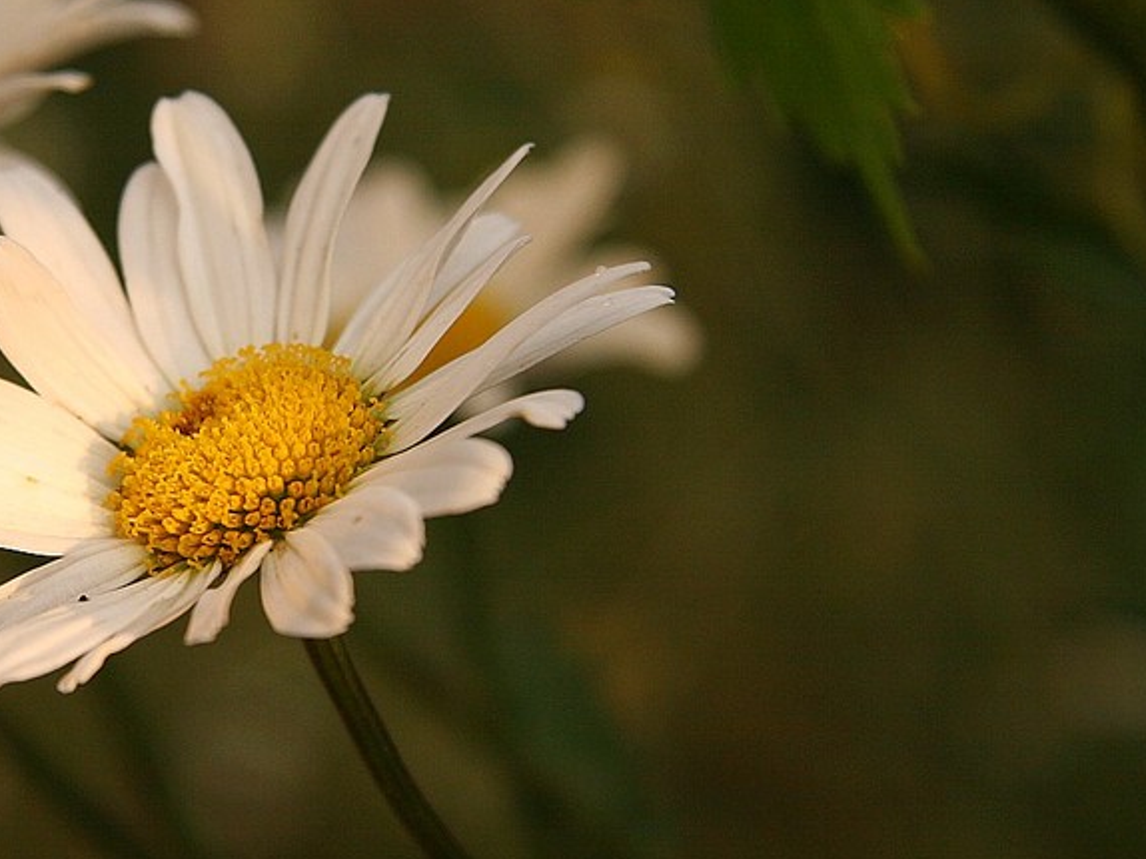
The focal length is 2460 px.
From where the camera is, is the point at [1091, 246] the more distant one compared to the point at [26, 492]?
Yes

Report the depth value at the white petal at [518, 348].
0.13 metres

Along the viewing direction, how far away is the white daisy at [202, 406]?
0.14 metres

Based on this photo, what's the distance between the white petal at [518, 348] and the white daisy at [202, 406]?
0.02 metres

